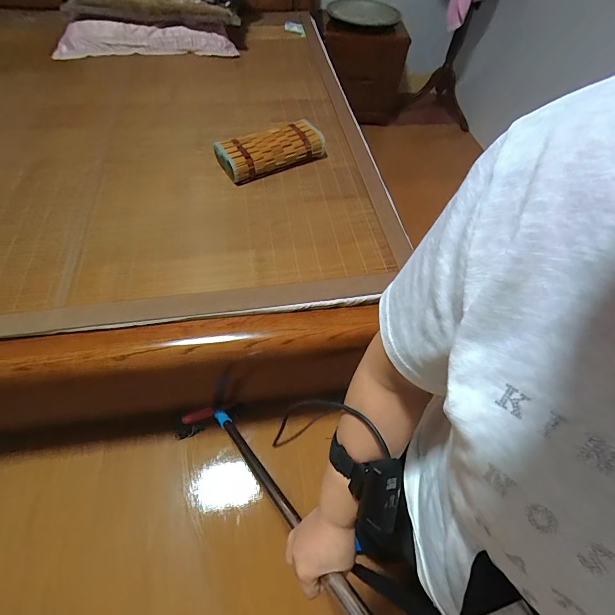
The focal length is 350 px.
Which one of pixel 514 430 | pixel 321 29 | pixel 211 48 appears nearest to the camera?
pixel 514 430

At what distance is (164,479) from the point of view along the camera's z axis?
3.495 feet

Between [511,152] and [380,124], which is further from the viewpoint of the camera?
[380,124]

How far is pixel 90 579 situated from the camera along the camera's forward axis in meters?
0.916

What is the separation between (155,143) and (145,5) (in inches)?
37.70

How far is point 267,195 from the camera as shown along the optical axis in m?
1.071

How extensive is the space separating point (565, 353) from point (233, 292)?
2.516 ft

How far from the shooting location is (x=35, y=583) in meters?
0.899

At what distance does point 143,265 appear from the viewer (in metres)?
0.900

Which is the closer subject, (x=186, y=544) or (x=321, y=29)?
(x=186, y=544)

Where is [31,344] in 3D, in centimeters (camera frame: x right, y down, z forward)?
(-62.7, 8.3, 78.9)

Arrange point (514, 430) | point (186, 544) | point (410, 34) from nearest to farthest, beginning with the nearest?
point (514, 430) < point (186, 544) < point (410, 34)

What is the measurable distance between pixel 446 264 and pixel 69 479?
1.220 meters

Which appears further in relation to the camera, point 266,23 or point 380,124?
point 380,124

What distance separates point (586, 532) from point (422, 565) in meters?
0.274

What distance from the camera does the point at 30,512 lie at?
97.1cm

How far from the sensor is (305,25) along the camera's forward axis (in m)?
1.772

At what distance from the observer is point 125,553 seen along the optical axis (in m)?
0.963

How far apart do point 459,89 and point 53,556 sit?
2.906 metres

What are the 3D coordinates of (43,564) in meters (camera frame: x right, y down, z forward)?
(-0.698, 0.679, 0.918)

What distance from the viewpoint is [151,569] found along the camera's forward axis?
0.958 meters

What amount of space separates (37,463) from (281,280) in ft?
2.973

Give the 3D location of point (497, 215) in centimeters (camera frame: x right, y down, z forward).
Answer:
(10.1, -4.9, 18.6)
